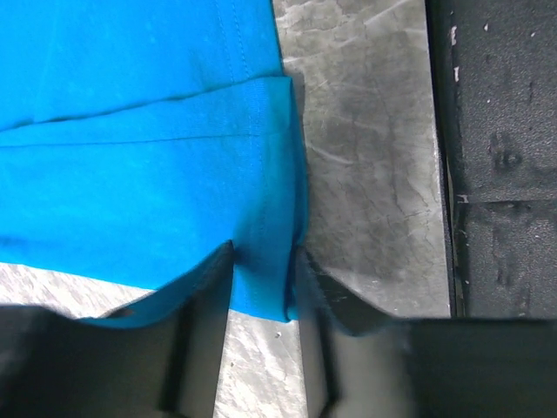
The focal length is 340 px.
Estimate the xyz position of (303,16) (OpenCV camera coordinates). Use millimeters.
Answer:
(9, -67, 117)

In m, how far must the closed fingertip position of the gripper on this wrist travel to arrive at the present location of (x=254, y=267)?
0.009

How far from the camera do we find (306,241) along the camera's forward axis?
0.490 ft

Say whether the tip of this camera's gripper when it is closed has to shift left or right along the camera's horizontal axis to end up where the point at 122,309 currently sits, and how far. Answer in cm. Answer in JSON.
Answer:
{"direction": "left", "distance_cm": 3.0}

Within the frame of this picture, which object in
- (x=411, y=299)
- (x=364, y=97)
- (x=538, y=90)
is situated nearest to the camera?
(x=538, y=90)

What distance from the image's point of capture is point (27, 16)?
16.6 cm

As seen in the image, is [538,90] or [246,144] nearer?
[538,90]

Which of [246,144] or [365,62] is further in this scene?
[246,144]

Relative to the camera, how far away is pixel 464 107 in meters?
0.107

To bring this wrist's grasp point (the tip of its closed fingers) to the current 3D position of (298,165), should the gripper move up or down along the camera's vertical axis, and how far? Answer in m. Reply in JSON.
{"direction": "up", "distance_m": 0.035}

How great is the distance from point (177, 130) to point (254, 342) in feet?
0.386

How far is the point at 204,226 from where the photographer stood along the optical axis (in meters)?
0.163

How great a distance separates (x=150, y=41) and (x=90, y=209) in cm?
10.2

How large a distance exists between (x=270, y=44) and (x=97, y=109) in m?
0.099

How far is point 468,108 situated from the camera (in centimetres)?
10.6

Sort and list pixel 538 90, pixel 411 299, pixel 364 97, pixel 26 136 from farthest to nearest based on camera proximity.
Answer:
pixel 26 136 → pixel 411 299 → pixel 364 97 → pixel 538 90

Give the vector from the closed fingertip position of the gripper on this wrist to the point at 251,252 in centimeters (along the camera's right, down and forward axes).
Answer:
(-0.5, 0.1, 0.2)

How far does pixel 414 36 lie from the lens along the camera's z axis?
0.348 feet

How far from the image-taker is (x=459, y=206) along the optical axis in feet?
0.387

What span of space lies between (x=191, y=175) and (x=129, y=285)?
88 millimetres

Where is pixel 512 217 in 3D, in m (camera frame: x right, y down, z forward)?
(0.078, 0.002, 0.112)

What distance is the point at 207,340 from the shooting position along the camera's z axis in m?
0.101

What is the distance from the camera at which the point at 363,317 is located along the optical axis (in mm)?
73

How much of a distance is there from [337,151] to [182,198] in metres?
0.077

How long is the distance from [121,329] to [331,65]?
4.20 inches

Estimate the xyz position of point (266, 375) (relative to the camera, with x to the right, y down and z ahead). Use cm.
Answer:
(-0.6, 9.3, 19.2)

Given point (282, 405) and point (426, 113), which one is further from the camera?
point (282, 405)
